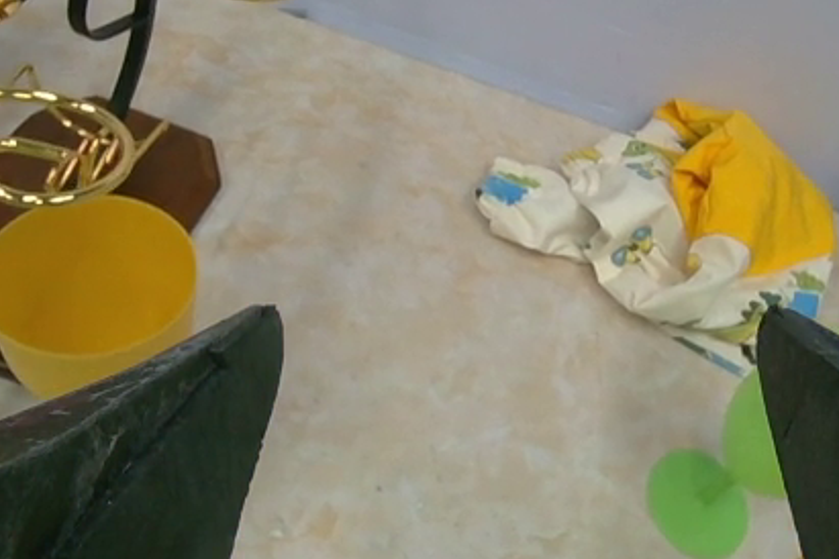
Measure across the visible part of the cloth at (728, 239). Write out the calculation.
Real size ~ 23.1 cm
Edges: (578, 151), (821, 293)
Apparent size = sqrt((821 - 578)**2 + (293 - 151)**2) = 281 px
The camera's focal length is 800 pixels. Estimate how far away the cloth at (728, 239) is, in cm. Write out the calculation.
Distance from the camera = focal length * real size / apparent size = 800 * 23.1 / 281 = 65.8 cm
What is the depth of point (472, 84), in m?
0.747
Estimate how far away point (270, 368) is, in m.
0.144
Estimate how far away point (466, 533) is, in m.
0.483
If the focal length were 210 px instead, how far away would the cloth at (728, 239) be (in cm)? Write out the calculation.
Distance from the camera = focal length * real size / apparent size = 210 * 23.1 / 281 = 17.3 cm
